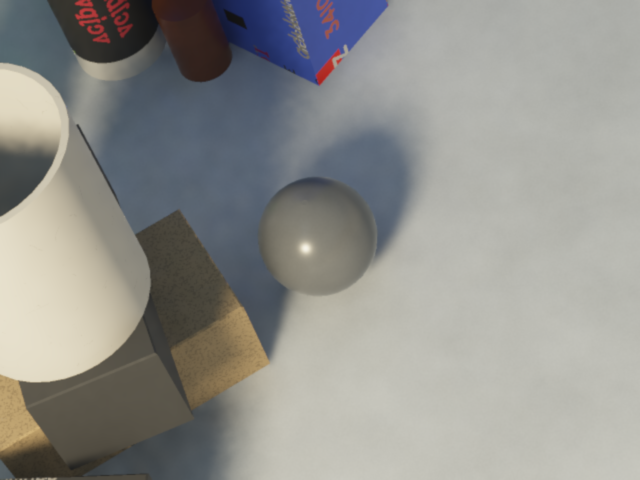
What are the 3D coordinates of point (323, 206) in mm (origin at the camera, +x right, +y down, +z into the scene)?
(2, -15, 823)

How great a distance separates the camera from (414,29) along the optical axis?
943 millimetres

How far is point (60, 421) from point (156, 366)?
0.05 meters

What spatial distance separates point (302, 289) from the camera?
2.743 feet

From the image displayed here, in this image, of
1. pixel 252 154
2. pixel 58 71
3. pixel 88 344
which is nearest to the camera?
pixel 88 344

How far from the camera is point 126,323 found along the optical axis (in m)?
0.73

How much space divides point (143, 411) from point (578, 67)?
0.30 m

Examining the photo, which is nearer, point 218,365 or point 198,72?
point 218,365

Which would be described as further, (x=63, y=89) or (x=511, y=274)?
(x=63, y=89)

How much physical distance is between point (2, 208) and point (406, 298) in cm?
20.3

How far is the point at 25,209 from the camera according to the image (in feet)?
2.13

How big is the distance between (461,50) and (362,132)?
0.07m

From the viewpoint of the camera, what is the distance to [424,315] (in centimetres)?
84.5

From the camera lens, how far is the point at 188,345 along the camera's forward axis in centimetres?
80.5

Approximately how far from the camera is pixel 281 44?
92.5 cm

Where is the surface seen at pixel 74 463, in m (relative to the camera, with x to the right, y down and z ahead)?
(-0.106, 0.096, 0.772)

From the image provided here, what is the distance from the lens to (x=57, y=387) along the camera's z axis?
2.399 feet

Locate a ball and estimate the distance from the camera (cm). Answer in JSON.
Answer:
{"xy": [317, 236], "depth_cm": 81.9}
